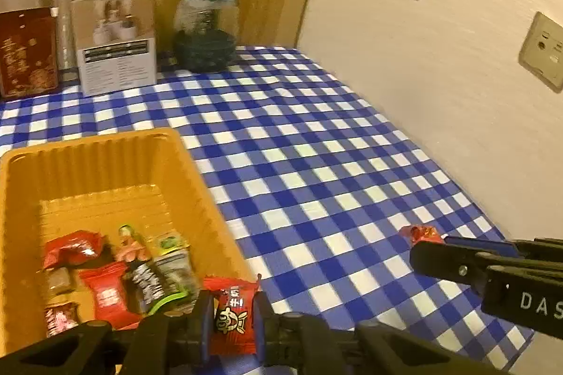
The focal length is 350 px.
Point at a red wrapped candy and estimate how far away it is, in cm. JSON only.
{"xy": [232, 322], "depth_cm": 13.4}
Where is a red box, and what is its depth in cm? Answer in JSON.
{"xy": [24, 51], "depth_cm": 46.9}
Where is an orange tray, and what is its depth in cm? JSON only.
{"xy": [8, 216], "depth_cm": 29.1}
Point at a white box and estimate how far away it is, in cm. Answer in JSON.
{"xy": [114, 36], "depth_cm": 50.0}
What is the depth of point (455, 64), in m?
0.464
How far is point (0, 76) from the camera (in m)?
0.478
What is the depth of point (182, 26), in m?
0.591
